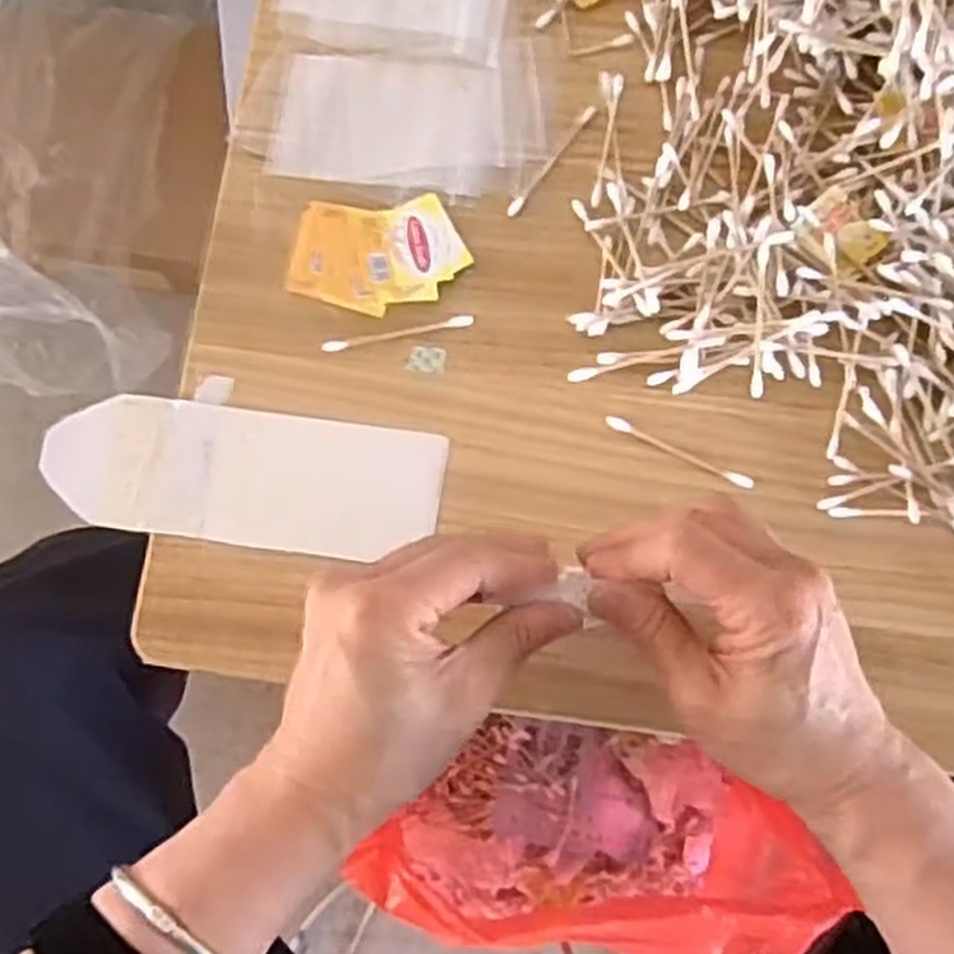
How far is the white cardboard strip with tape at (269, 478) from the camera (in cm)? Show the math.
Edge pixels: (40, 447), (441, 501)
Physical span ≈ 20.2 cm
Apparent span = √((441 - 40)² + (501 - 447)²) = 405 px
Focal length ≈ 950 px
Depth = focal length × physical span / apparent span = 950 × 20.2 / 405 = 47.4 cm
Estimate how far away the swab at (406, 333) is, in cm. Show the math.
Edge pixels: (320, 348), (474, 319)
Physical span ≈ 7.9 cm
Apparent span = √((474 - 320)² + (348 - 319)²) = 157 px
Depth = focal length × physical span / apparent span = 950 × 7.9 / 157 = 47.8 cm
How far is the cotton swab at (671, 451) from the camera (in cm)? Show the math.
Edge pixels: (604, 418), (754, 487)
Physical span ≈ 8.1 cm
Apparent span = √((754 - 604)² + (487 - 418)²) = 165 px
Depth = focal length × physical span / apparent span = 950 × 8.1 / 165 = 46.6 cm
